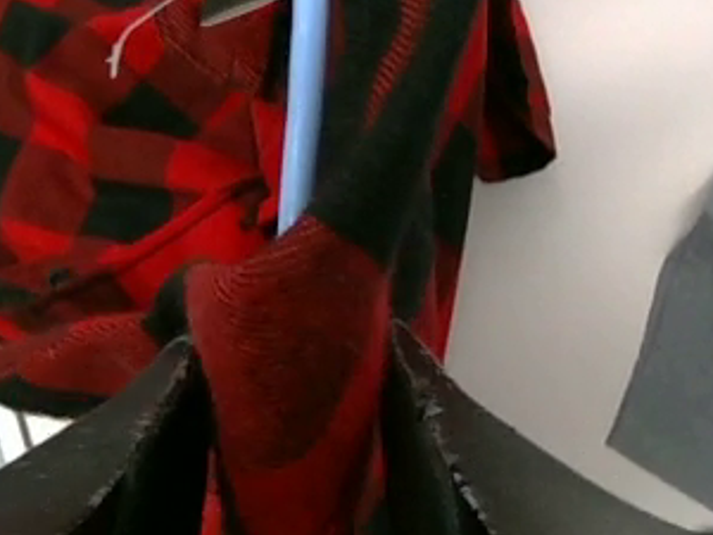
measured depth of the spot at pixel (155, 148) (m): 0.423
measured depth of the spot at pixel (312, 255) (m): 0.112
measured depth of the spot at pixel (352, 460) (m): 0.129
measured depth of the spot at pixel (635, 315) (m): 0.456
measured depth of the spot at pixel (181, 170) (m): 0.419
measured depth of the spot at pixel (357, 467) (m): 0.131
